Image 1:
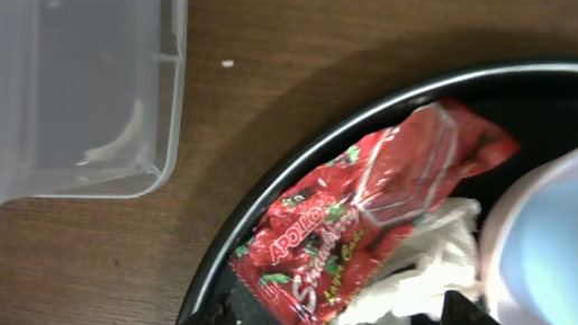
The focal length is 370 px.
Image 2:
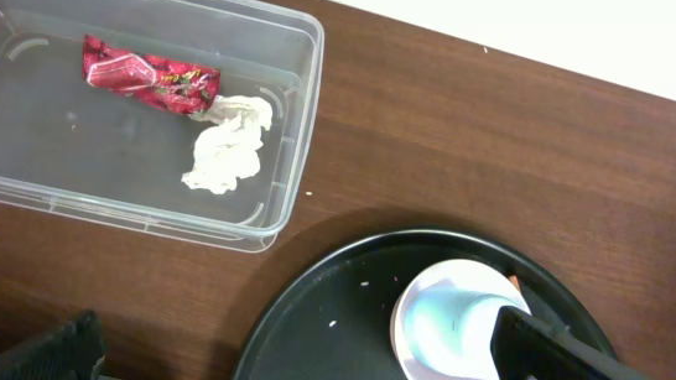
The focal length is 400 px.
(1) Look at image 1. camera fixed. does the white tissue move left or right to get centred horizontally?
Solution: left
